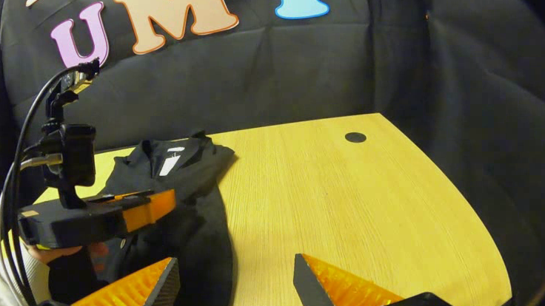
**Question:** Please report the distance between the lens and the spot at (308,97).
[a] 131.4 cm
[b] 77.3 cm
**Answer:** b

**Question:** Can you tell how far the garment near (189,202) is from the camera?
[a] 61.8 cm
[b] 43.0 cm
**Answer:** b

**Question:** What's the depth of the spot at (244,301) in this frame?
[a] 40.1 cm
[b] 24.9 cm
**Answer:** b

**Question:** the depth at the spot at (325,124)?
[a] 44.7 cm
[b] 71.5 cm
**Answer:** b

**Question:** Which one is less deep in the scene, the spot at (264,245) or the spot at (229,69)?
[a] the spot at (229,69)
[b] the spot at (264,245)
**Answer:** b

**Question:** Which one's further back, the spot at (408,82) or the spot at (352,157)?
[a] the spot at (352,157)
[b] the spot at (408,82)
**Answer:** b

